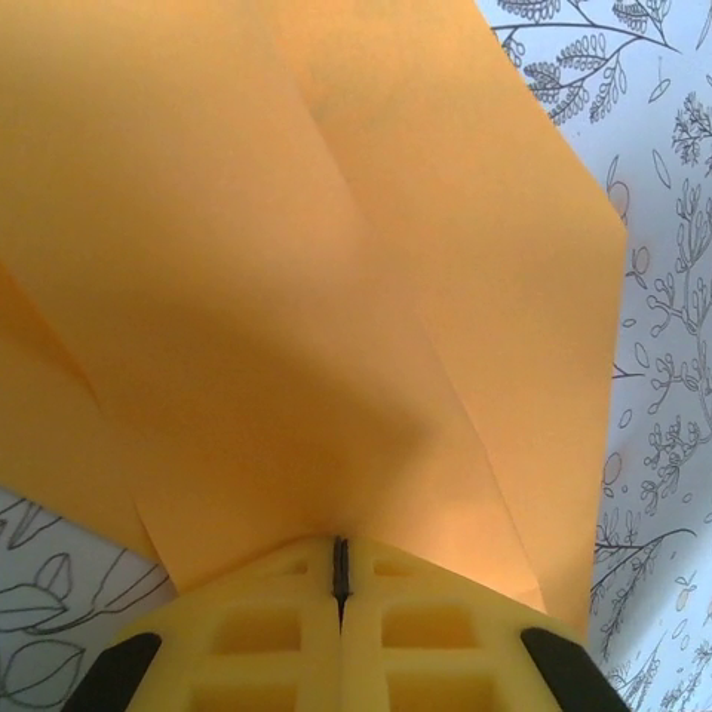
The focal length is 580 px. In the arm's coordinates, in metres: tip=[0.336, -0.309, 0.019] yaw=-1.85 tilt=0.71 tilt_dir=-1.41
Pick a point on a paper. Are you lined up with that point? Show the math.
Paper: pixel (220, 267)
Going straight down, the gripper lands at: (328, 561)
Error right in the picture ~ -0.019 m
Error up in the picture ~ 0.049 m
Picture right, in the arm's axes = (cos(yaw), sin(yaw)) = (cos(-1.85), sin(-1.85)) = (-0.276, -0.961)
Picture up, in the arm's axes = (-sin(yaw), cos(yaw)) = (0.961, -0.276)
Move = error right * picture right + error up * picture up = -0.019 * (-0.276, -0.961) + 0.049 * (0.961, -0.276) = (0.052, 0.005) m
Goal = tip + move = (0.336, -0.309) + (0.052, 0.005) = (0.388, -0.304) m
Distance to move = sqrt(0.052**2 + 0.005**2) = 0.052 m
Lined up (within 0.02 m)? 0.052 >= 0.02, so no
